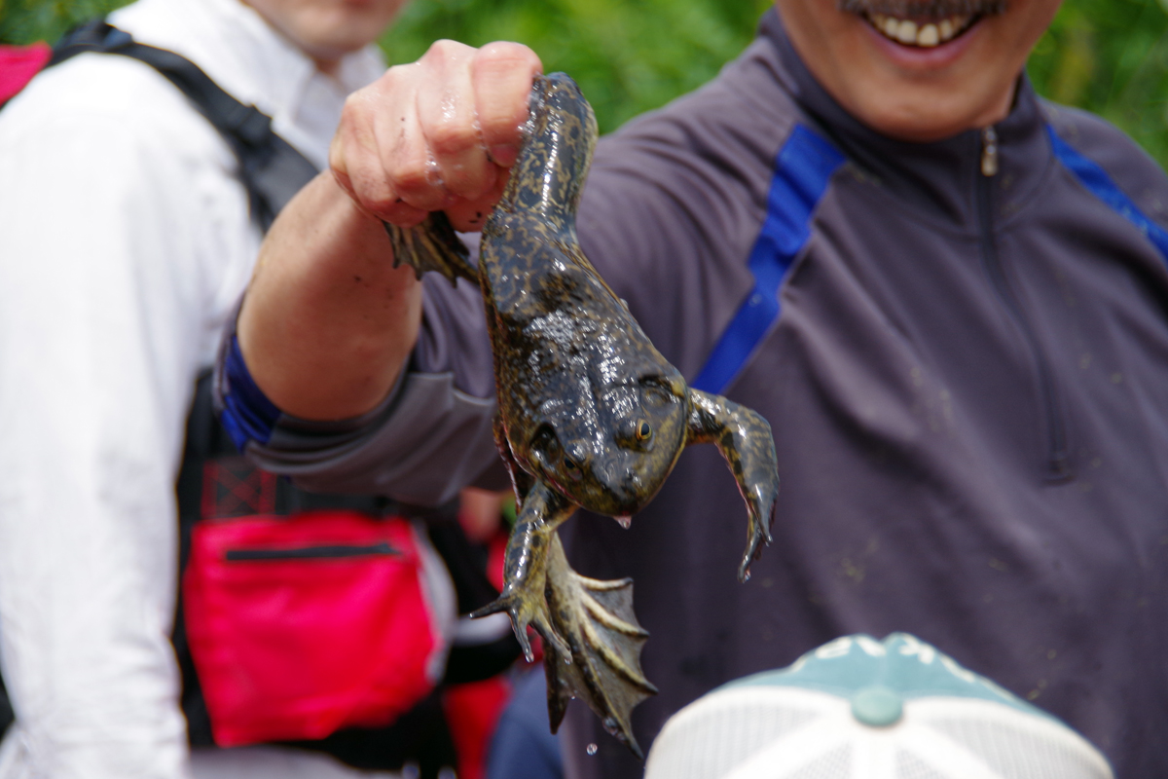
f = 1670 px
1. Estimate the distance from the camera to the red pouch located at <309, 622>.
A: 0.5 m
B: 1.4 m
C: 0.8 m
B
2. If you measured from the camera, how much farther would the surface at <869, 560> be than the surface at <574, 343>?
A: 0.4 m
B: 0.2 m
A
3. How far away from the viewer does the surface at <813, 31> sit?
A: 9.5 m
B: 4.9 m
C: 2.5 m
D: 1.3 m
D
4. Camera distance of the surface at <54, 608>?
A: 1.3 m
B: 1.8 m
A
